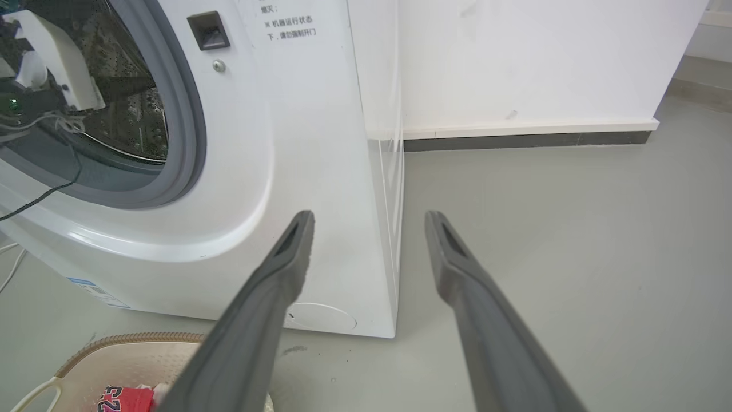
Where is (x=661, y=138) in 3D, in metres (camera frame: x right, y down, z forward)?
(0.856, -0.183, 0.761)

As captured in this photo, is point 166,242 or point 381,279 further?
point 166,242

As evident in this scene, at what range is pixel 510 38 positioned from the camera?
648 mm

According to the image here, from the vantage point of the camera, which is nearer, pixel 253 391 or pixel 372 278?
pixel 253 391

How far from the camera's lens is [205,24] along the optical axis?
0.18 m

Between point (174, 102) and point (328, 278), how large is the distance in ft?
0.80

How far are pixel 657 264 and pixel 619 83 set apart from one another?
447 mm

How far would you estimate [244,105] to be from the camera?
22.0cm

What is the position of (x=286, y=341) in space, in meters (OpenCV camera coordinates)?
(-0.143, 0.255, 0.510)

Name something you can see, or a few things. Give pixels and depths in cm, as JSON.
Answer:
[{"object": "basket", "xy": [103, 349], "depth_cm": 38.7}, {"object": "dark skirting strip", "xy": [526, 138], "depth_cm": 80.5}, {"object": "washing machine", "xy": [298, 132], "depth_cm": 20.9}]

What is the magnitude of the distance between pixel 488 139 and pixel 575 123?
0.22m

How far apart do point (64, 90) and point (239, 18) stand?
8.58 inches

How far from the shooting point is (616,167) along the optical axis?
70.8 centimetres

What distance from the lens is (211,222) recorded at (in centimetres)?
33.7

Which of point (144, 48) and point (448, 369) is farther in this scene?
point (448, 369)

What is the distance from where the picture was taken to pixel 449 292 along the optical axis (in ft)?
0.27

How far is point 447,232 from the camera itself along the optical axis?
0.10m

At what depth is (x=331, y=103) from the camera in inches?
7.45
